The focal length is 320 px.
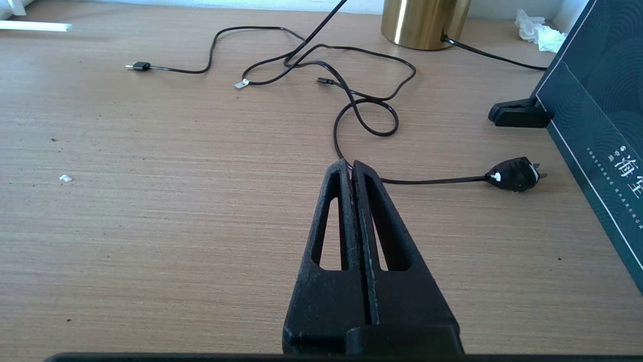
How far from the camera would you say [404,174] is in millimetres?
313

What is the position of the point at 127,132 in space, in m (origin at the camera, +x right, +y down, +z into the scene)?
(-0.204, -0.051, 0.343)

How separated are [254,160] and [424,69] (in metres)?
0.26

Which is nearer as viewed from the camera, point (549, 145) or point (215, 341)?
point (215, 341)

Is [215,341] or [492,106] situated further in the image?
[492,106]

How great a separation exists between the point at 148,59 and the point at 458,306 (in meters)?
0.46

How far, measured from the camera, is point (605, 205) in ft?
0.91

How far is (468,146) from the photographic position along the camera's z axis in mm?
339

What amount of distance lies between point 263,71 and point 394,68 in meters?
0.17

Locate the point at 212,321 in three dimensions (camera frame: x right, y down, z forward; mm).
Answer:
(-74, 96, 223)

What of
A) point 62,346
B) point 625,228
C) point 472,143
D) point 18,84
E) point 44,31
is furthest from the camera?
point 44,31

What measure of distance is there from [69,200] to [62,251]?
53mm

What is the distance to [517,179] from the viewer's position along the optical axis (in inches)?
11.41

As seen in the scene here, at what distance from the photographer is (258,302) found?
0.759ft

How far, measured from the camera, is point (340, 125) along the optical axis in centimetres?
35.7

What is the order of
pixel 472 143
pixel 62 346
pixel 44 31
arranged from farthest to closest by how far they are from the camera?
pixel 44 31 > pixel 472 143 > pixel 62 346

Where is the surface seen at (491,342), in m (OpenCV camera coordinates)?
(0.115, 0.108, 0.217)

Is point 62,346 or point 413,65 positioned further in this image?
point 413,65

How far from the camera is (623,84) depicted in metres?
0.27

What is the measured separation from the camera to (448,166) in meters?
0.32

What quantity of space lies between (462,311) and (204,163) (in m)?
0.26

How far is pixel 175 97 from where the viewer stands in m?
0.38

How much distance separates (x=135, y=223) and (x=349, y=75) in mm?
297
